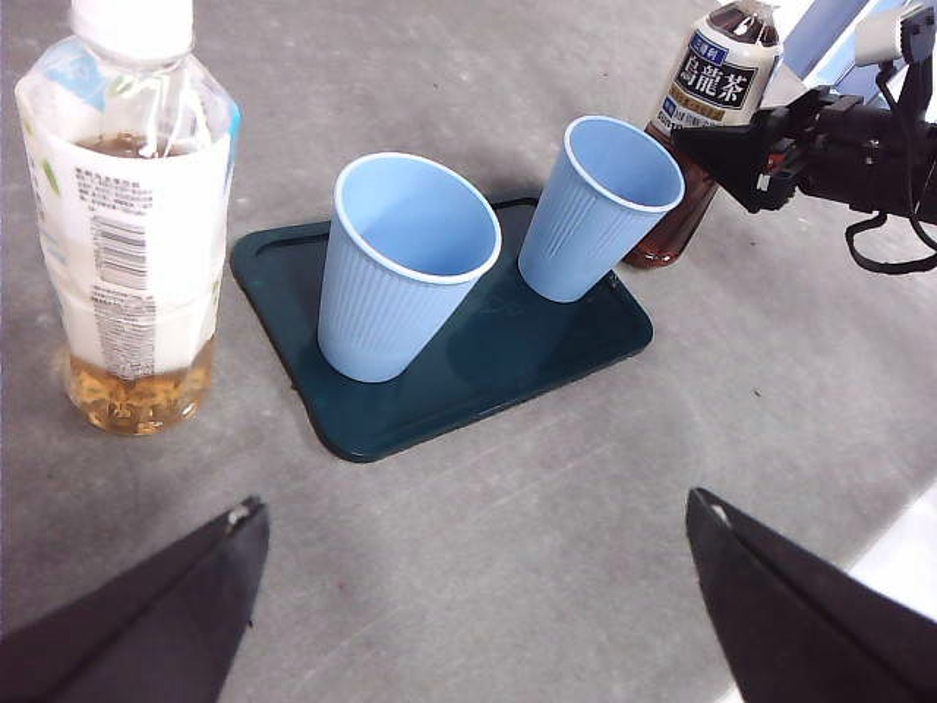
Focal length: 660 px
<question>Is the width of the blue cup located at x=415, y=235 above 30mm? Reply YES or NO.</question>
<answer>YES</answer>
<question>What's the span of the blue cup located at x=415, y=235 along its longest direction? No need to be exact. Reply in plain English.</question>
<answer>The object referred to as the blue cup located at x=415, y=235 is roughly 118mm long.</answer>
